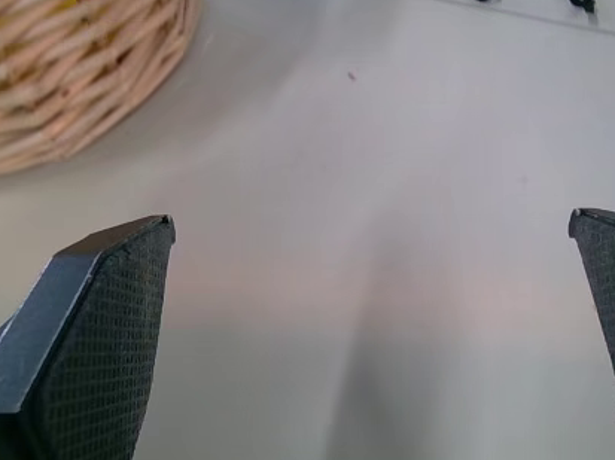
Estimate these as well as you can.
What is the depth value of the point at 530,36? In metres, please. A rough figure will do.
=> 0.26 metres.
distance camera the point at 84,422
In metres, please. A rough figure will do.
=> That's 0.07 metres.
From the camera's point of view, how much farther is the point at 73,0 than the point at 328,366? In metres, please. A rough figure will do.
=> My estimate is 0.03 metres.
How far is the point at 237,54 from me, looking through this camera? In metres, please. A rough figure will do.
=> The depth is 0.25 metres.
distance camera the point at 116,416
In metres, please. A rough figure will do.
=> Roughly 0.07 metres.
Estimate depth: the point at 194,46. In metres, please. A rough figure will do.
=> The point at 194,46 sits about 0.26 metres away.
